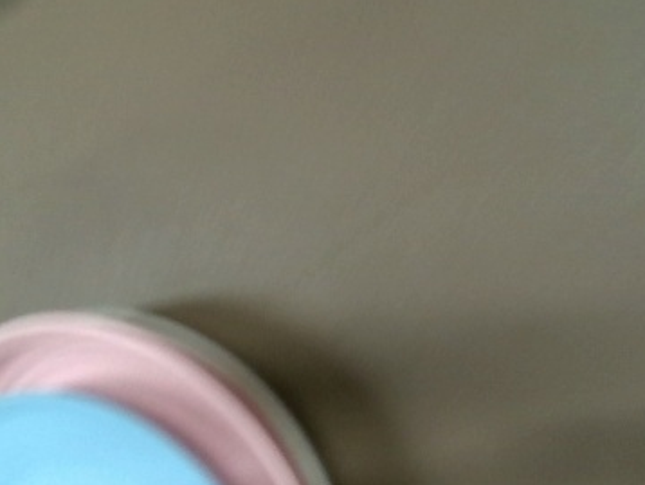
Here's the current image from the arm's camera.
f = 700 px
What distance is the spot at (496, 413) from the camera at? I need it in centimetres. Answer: Roughly 23.4 cm.
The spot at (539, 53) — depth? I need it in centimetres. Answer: It's 23.1 cm away.
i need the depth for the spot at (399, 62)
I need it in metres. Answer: Roughly 0.249 m from the viewpoint.
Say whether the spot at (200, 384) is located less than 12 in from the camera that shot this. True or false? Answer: true
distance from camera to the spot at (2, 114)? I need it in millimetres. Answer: About 312 mm from the camera.
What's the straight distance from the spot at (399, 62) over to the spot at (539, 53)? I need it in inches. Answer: They're about 1.8 in apart.
